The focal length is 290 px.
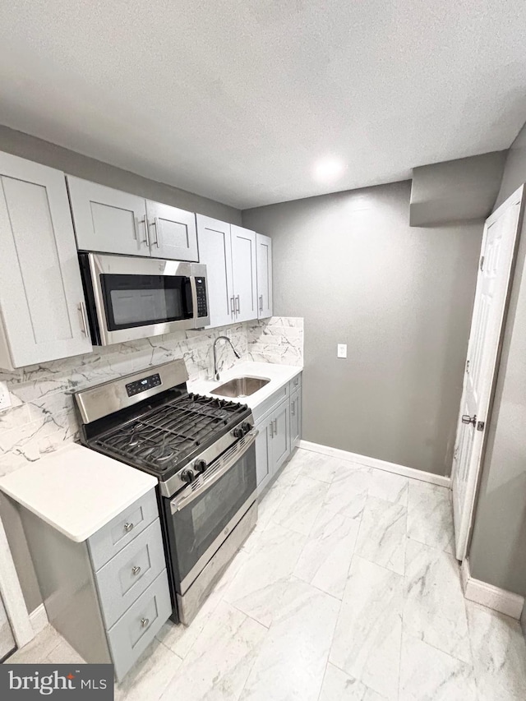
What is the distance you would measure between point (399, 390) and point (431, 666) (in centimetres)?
162

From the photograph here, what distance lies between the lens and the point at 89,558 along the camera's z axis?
103cm

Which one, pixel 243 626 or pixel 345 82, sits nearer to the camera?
pixel 345 82

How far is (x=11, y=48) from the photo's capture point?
0.86 metres

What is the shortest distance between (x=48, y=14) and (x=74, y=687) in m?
2.40

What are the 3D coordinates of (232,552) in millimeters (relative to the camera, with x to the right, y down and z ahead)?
(-188, 1234, 1744)

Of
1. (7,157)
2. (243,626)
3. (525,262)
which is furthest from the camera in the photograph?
(243,626)

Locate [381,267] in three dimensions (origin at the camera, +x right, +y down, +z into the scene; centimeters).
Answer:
(96, -67, 232)

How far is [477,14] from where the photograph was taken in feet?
2.65

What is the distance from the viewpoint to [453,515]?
209cm

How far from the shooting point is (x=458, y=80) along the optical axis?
3.54ft

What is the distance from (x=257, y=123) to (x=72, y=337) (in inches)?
50.5

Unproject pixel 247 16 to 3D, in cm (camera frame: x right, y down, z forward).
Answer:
(-4, -93, 80)

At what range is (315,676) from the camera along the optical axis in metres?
1.26

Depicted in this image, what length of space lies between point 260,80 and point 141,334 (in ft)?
3.87

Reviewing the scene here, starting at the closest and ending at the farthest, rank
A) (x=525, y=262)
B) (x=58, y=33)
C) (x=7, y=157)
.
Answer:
(x=58, y=33)
(x=7, y=157)
(x=525, y=262)

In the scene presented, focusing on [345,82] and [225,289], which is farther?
[225,289]

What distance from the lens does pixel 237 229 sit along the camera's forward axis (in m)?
2.24

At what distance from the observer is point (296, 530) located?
2016mm

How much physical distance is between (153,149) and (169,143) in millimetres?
119

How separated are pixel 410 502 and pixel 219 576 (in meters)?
1.52

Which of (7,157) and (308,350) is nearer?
(7,157)

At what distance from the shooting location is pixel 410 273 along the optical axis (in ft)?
7.29
